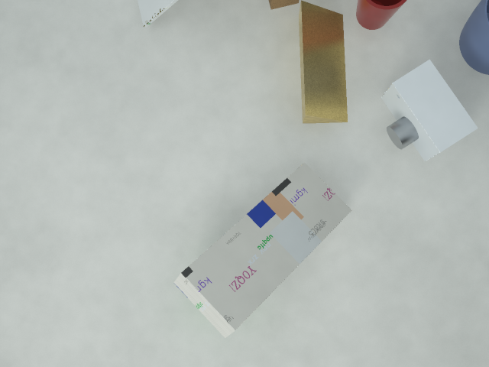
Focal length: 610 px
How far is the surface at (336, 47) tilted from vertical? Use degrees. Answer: 50°
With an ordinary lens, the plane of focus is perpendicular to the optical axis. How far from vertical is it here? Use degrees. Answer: 83°
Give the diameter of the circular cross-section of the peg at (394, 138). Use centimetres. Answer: 2.8 centimeters
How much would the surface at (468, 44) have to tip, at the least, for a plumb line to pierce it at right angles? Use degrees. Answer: 86°
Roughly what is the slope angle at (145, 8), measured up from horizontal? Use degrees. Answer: 49°
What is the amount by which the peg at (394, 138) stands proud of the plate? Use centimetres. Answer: 2.0 centimeters
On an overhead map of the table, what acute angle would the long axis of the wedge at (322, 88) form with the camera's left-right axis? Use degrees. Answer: 89°
